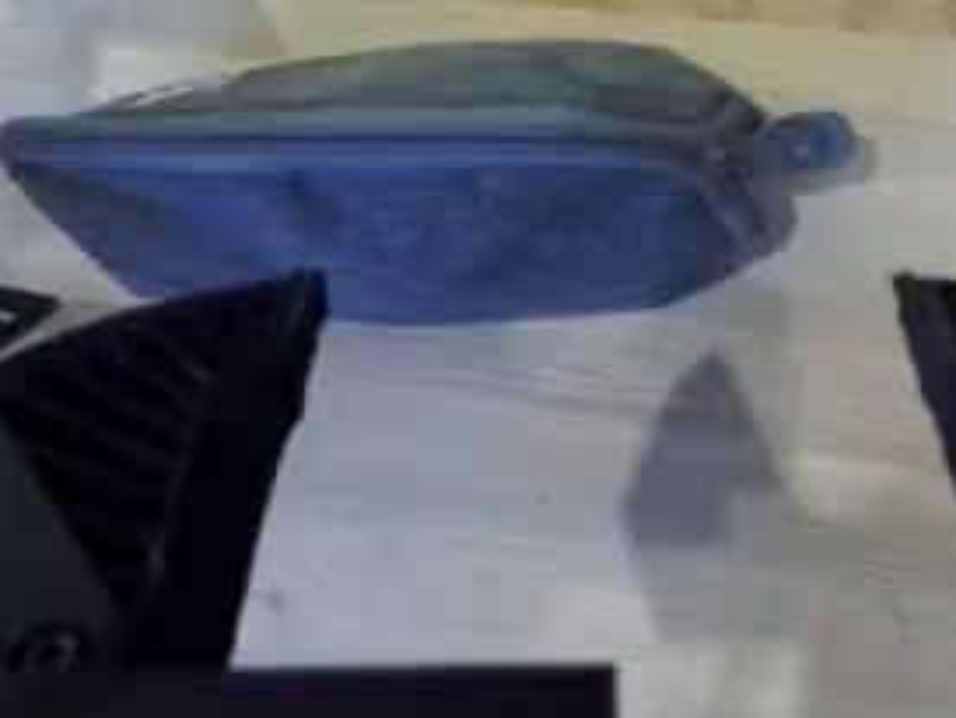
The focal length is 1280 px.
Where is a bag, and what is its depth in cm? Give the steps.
Pixel: (411, 211)
Endpoints: (31, 198), (843, 170)
Apparent span = √((843 − 31)² + (198 − 170)²) = 812 px
True span ≈ 24.9 cm
Distance = focal length × true span ÷ apparent span = 1280 × 24.9 ÷ 812 = 39.3 cm
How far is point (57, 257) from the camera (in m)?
0.47
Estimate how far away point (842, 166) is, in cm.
41.2
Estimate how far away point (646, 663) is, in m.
0.39
